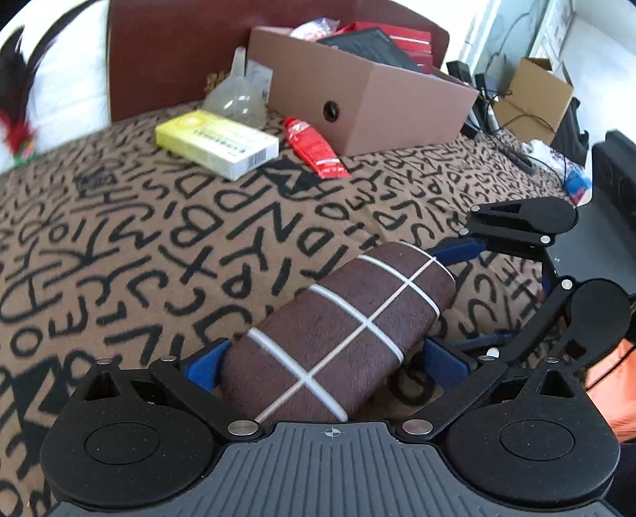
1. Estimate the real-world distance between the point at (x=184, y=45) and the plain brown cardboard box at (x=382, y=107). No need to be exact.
30 cm.
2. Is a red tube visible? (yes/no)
Yes.
